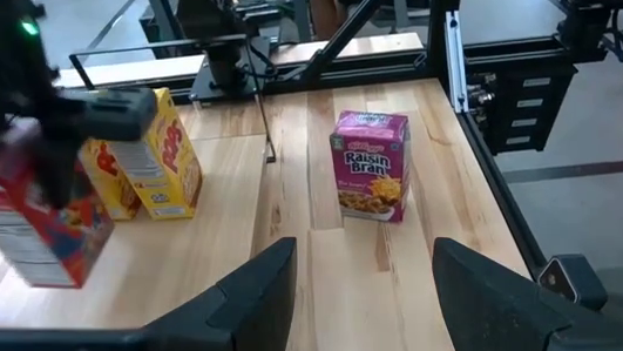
[request] From the camera, how far is the spot at pixel (313,174)?
Options: 97 centimetres | 53 centimetres
[reply] 53 centimetres
[request] Answer this for the image: the spot at pixel (140,78) closer to the camera than the spot at pixel (582,31)?
Options: Yes | No
[reply] No
[request] Which is more close to camera, the spot at pixel (322,107) or the spot at pixel (471,274)?
Options: the spot at pixel (471,274) | the spot at pixel (322,107)
[reply] the spot at pixel (471,274)
[request] Can you tell how far the spot at pixel (46,102) is from the camera?
Options: 14 centimetres | 26 centimetres | 4 centimetres | 7 centimetres
[reply] 26 centimetres
